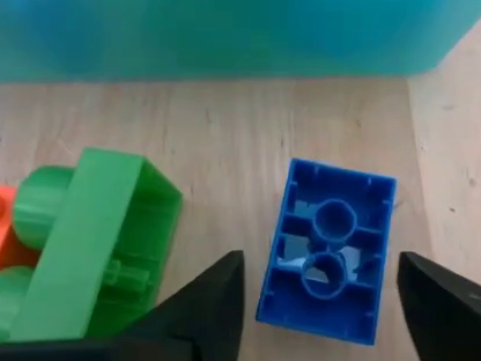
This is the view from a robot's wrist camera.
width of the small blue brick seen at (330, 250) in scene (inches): 1.2
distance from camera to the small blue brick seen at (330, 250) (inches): 4.0
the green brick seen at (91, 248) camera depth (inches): 3.7
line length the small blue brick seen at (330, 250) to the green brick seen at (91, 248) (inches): 2.4
